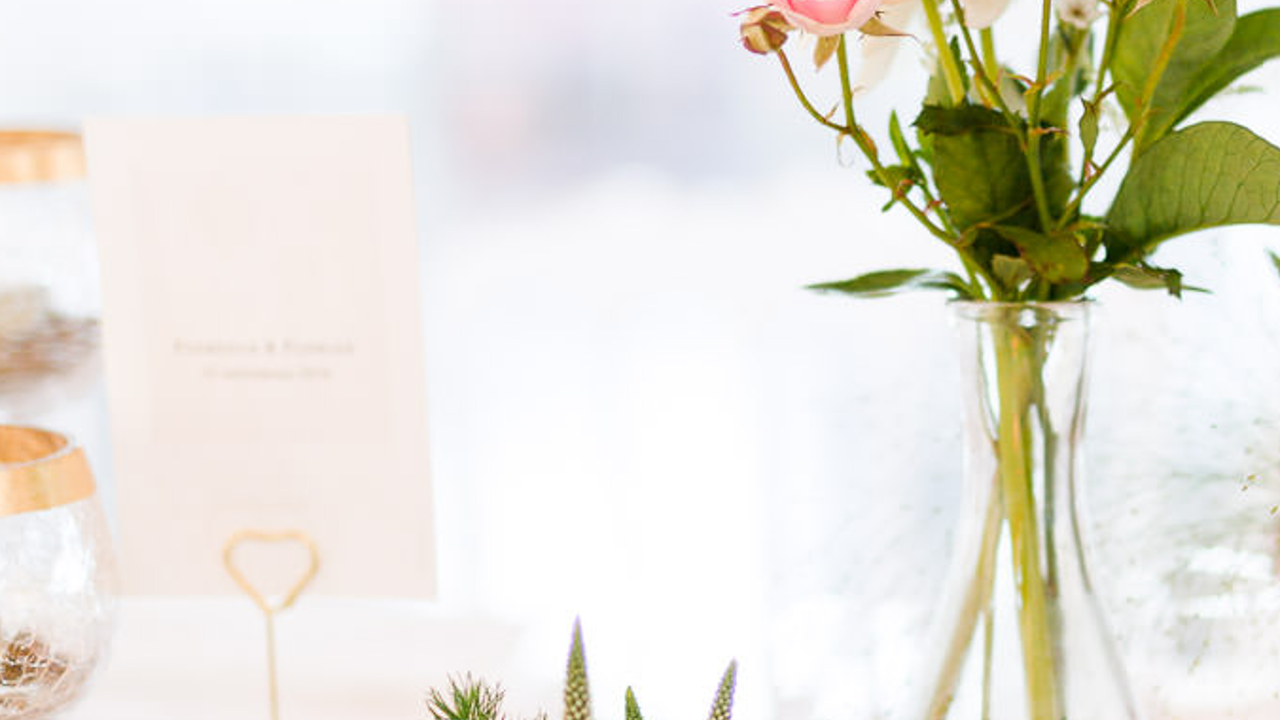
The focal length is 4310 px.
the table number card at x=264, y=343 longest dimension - 13 cm
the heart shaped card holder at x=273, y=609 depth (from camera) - 111 cm
